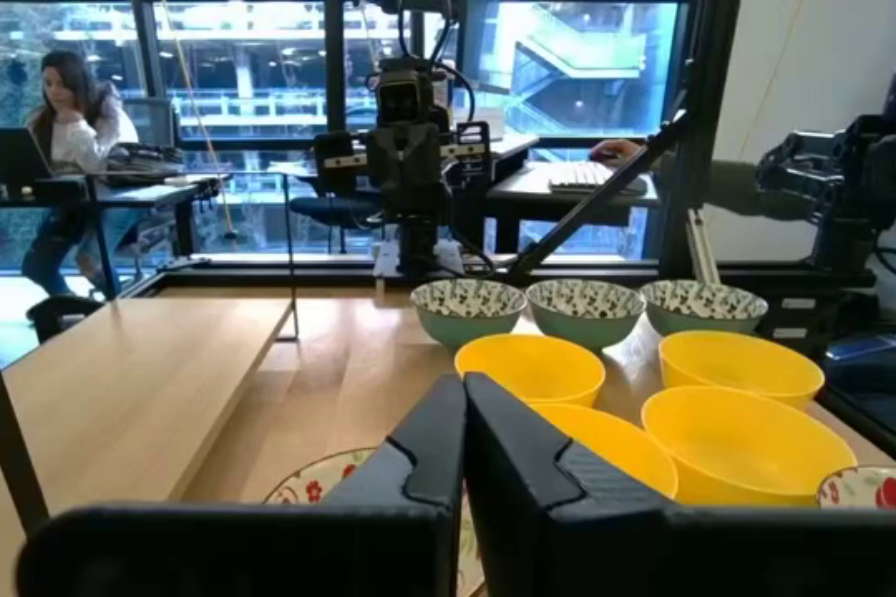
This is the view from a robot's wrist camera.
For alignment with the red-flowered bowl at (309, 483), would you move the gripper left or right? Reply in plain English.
Left.
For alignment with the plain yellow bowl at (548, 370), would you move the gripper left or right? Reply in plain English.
Right.
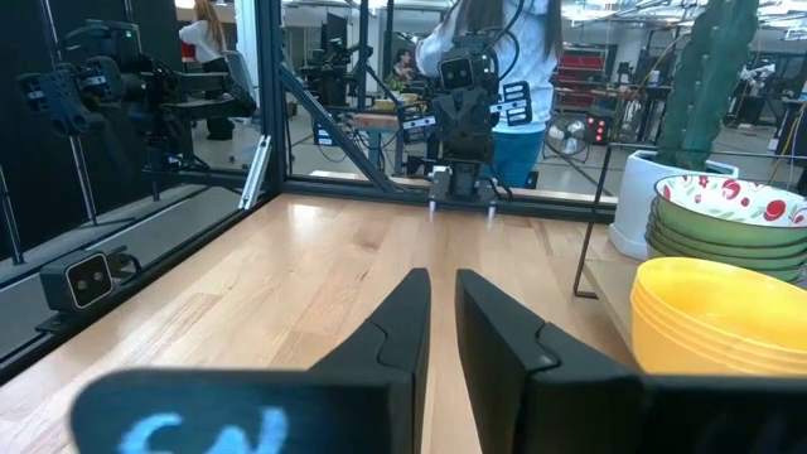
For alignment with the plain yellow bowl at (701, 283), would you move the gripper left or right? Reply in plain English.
Right.
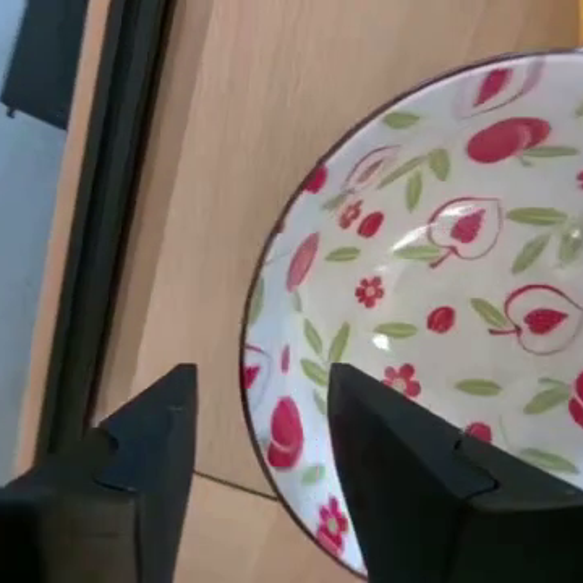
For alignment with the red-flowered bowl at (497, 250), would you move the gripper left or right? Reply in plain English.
Right.
